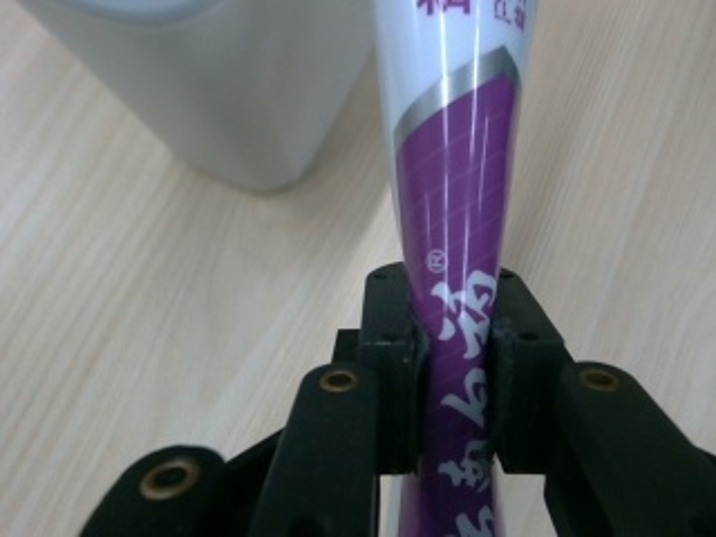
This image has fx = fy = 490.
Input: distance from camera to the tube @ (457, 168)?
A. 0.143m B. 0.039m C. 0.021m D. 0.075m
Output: D. 0.075m
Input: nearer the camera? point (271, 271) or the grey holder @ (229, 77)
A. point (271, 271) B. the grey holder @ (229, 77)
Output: B. the grey holder @ (229, 77)
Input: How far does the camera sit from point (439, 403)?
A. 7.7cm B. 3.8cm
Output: A. 7.7cm
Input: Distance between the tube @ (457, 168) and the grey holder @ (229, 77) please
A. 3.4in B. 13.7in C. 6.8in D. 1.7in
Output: A. 3.4in
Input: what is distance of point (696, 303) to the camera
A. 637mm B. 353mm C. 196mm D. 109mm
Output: C. 196mm
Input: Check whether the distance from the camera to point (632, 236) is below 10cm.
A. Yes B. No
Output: B. No
